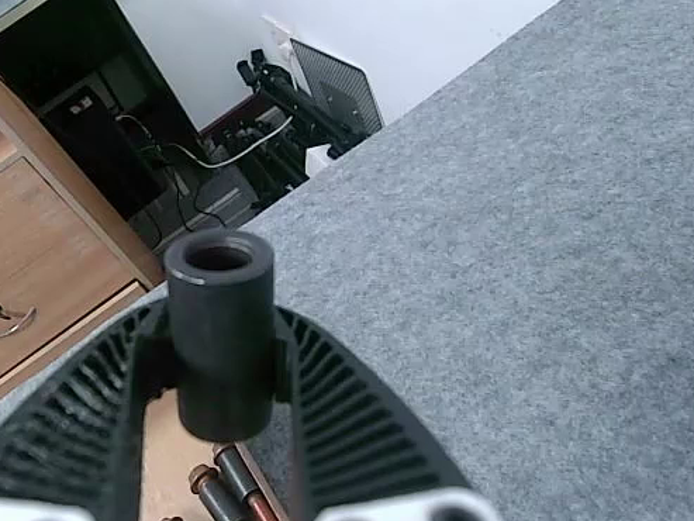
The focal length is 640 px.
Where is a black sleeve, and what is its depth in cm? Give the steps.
Location: (221, 331)
Edges: (170, 341), (275, 329)
Apparent span = √((275 − 170)² + (341 − 329)²) = 106 px
True span ≈ 2.0 cm
Distance from the camera = focal length × true span / apparent span = 640 × 2.0 / 106 = 12.1 cm
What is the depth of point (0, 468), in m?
0.086
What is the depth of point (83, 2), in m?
1.420
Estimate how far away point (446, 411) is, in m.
0.364
